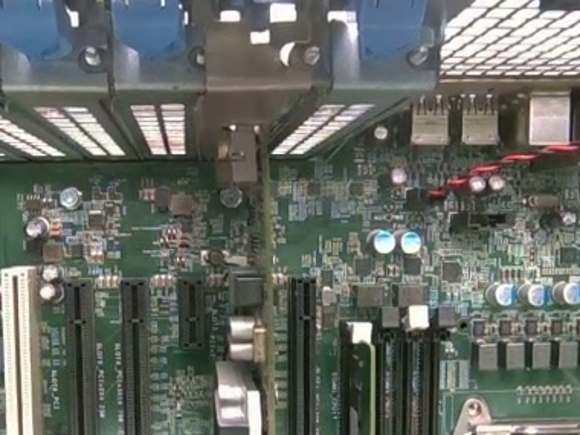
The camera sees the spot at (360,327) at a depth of 20.8 cm.
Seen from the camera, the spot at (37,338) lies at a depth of 20.4 cm.
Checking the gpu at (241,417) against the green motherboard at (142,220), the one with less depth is the gpu.
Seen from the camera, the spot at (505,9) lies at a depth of 14.1 cm.
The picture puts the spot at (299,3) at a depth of 11.4 cm.
